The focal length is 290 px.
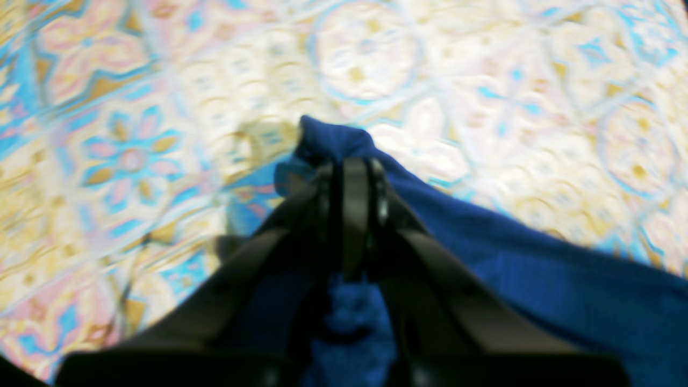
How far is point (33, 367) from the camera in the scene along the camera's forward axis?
0.182 metres

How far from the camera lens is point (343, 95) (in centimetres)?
21.5

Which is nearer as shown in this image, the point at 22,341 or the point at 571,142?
the point at 22,341

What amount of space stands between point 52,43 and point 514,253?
1.183ft

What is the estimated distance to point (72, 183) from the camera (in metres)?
0.195

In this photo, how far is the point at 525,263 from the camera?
0.206 m

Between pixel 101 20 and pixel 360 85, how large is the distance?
0.192m

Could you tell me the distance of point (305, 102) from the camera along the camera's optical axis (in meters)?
0.212

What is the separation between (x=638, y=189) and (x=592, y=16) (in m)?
0.152

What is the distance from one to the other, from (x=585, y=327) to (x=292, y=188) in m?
0.232

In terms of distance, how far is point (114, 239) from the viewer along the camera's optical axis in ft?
0.631

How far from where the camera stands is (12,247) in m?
0.189

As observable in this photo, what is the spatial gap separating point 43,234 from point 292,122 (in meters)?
0.182

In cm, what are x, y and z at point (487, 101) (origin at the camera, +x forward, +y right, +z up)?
(22.8, 10.8, 7.4)

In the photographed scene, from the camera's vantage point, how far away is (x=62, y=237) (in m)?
0.191

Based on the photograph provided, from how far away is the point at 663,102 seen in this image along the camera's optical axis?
0.814 feet

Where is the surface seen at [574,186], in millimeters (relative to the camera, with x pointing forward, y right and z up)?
(230, 178, 8)

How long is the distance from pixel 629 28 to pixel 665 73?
51 millimetres

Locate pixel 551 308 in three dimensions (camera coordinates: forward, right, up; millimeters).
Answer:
(205, 143, -79)

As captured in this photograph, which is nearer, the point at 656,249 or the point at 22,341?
the point at 22,341
